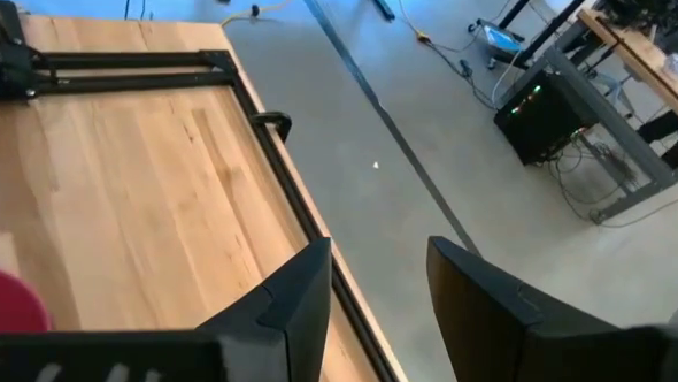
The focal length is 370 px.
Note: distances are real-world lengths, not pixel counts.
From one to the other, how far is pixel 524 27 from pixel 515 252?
3007mm

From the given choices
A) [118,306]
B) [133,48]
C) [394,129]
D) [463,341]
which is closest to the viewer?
[463,341]

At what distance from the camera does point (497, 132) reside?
8.948ft

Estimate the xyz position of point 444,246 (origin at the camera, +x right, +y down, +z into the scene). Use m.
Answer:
(0.027, 0.014, 0.096)

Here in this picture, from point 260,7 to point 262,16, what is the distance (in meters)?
0.107

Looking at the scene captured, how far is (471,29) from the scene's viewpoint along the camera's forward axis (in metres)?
3.612

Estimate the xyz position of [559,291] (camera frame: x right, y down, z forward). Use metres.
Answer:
(1.221, 0.558, 2.033)

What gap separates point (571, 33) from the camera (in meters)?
2.578

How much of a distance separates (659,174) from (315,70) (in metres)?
2.199

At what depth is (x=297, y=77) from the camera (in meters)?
2.213

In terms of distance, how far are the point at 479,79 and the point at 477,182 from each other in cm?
123.4

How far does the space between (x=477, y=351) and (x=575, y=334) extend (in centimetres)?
3.0

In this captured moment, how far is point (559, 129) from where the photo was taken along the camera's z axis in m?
2.442

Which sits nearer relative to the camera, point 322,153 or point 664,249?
point 322,153

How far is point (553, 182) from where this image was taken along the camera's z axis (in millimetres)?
2648

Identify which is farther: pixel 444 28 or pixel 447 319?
pixel 444 28

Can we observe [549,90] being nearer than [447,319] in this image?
No

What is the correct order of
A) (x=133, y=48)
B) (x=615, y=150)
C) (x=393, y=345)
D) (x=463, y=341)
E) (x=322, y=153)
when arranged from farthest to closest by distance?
(x=615, y=150) → (x=322, y=153) → (x=393, y=345) → (x=133, y=48) → (x=463, y=341)

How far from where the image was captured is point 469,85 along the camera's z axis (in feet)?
9.775

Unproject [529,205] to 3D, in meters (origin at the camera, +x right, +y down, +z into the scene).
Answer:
(1.230, 0.093, 2.377)

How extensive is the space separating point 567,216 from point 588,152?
68.0cm

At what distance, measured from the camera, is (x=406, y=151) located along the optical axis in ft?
7.237

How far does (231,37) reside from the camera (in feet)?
7.202
